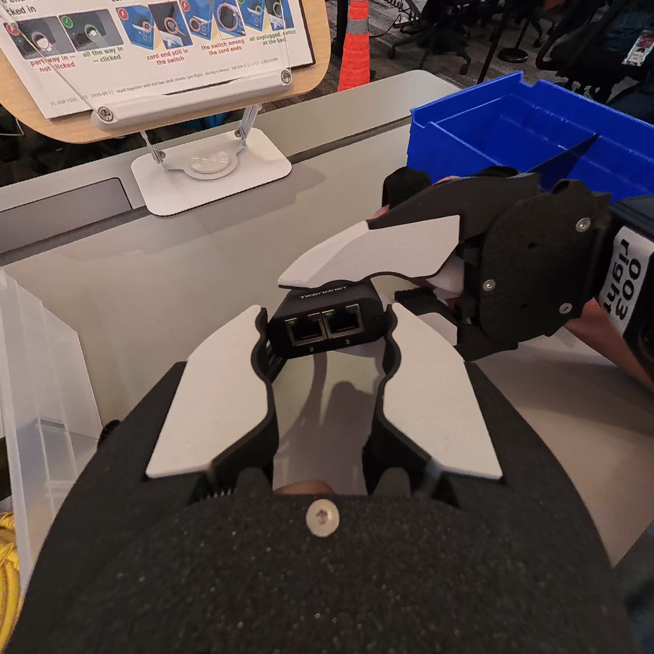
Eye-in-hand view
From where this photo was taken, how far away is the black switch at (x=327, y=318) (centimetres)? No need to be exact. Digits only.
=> 12
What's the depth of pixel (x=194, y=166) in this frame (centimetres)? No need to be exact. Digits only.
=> 43
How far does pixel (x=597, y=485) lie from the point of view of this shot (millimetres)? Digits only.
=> 231
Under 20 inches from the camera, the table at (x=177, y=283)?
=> Yes
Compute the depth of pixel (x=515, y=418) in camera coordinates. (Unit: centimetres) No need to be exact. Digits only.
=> 7
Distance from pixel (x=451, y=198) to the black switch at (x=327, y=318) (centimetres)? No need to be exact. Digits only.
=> 7
